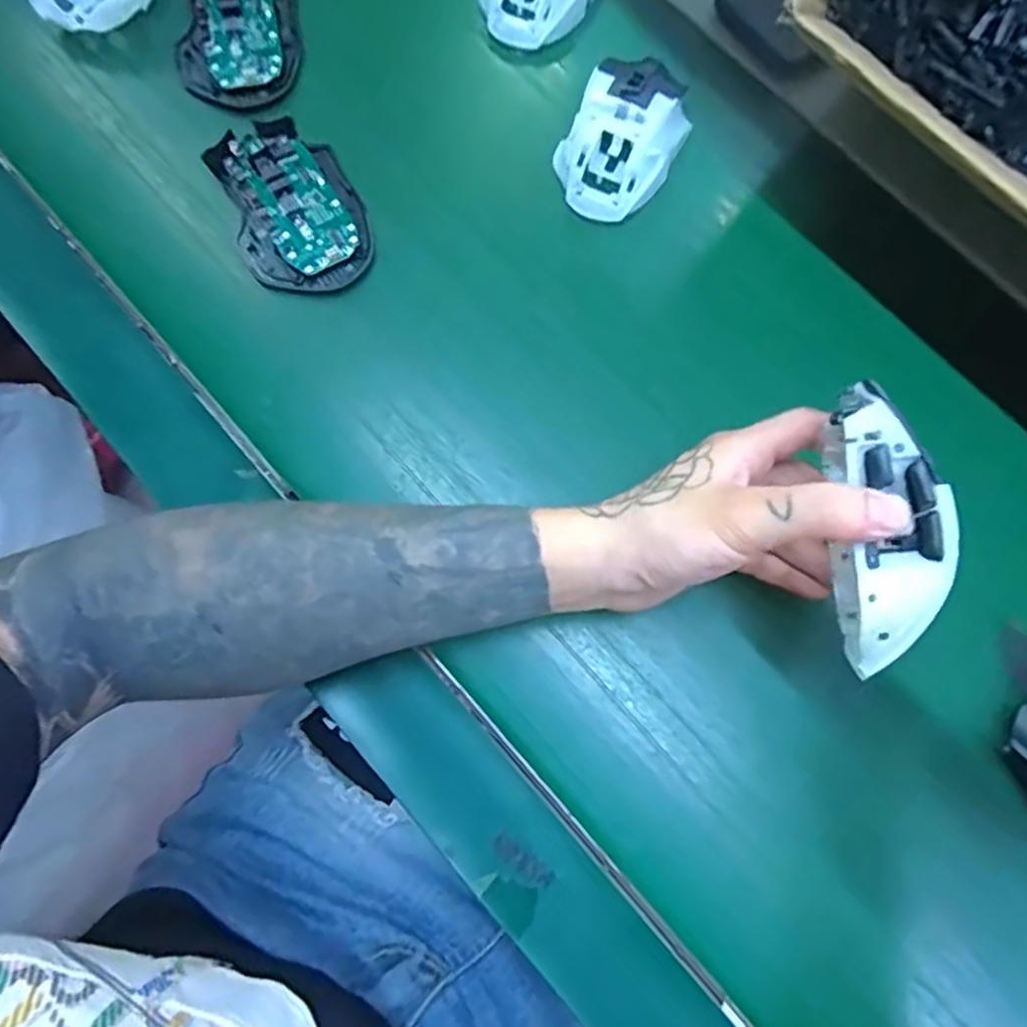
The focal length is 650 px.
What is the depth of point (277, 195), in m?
0.367
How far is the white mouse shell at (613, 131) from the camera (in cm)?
39.3
